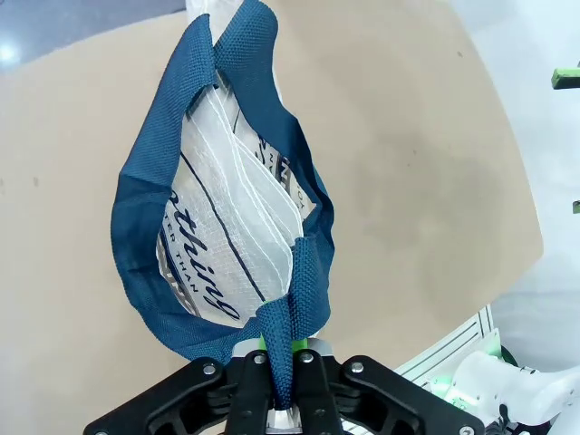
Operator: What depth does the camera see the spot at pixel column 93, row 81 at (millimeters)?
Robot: Approx. 331 mm
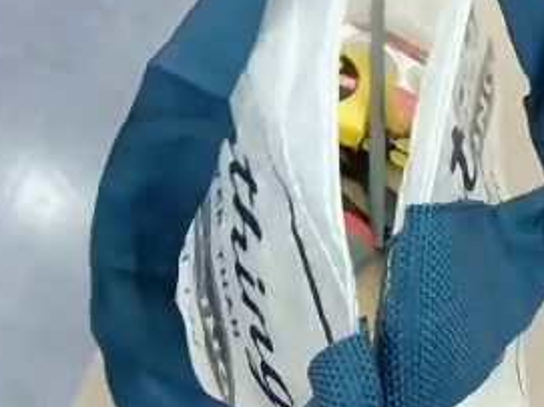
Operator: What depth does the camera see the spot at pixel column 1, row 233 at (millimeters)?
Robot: Approx. 1440 mm
